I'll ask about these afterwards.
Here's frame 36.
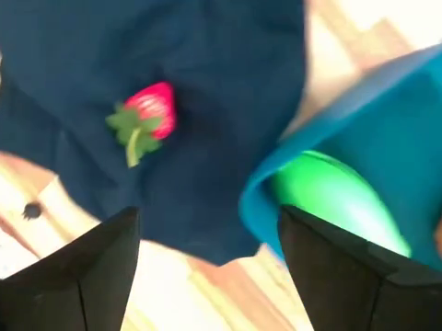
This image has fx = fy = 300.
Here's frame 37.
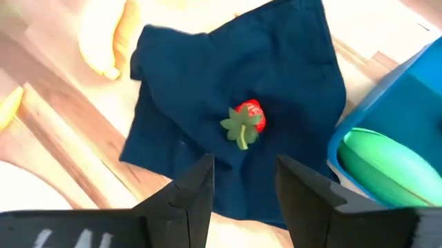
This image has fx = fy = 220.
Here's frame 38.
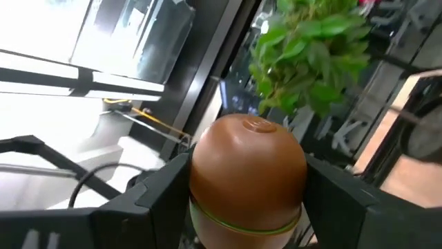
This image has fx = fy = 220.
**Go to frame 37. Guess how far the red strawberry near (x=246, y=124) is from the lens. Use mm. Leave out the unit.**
199

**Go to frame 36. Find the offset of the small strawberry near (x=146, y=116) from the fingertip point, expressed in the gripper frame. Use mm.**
32 to the left, 22 up, 76 forward

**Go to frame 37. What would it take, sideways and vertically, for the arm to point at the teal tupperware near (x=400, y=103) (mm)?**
157 to the right, 0 up

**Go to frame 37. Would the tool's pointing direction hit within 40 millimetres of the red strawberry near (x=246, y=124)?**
Yes

